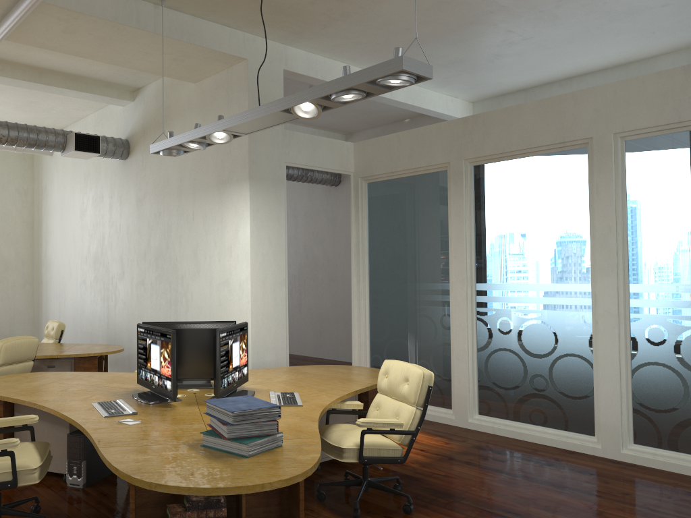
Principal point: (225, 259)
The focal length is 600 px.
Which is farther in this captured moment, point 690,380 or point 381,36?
point 381,36

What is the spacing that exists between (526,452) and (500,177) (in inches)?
109

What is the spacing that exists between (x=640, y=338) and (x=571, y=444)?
3.90ft

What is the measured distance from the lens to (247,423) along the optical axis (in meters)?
3.20

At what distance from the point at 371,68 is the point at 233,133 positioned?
5.23 ft

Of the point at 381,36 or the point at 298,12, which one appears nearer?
the point at 298,12

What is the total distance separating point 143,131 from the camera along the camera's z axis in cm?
866

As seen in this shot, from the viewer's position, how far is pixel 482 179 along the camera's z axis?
650cm

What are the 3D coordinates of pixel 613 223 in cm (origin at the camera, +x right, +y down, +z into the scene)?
(351, -32, 541)

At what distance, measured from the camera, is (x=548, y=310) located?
5.93 metres

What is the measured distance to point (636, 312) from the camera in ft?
17.5

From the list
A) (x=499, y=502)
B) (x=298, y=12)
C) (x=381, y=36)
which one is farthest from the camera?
(x=381, y=36)

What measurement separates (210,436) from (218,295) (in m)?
3.94

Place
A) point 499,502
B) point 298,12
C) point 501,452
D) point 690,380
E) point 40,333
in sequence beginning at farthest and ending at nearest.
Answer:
point 40,333 > point 298,12 > point 501,452 > point 690,380 > point 499,502

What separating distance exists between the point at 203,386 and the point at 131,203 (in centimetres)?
449

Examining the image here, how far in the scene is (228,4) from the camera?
6.07 m

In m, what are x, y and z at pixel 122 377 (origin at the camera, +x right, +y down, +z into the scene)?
(-0.97, 1.11, 5.60)

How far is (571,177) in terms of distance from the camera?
5.78 metres

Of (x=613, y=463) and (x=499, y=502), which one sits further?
(x=613, y=463)

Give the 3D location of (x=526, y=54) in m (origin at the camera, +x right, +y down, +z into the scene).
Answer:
(3.78, -2.57, 7.52)

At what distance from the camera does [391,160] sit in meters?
7.36

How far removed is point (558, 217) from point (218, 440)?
444 cm

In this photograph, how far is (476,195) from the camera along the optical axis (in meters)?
6.55
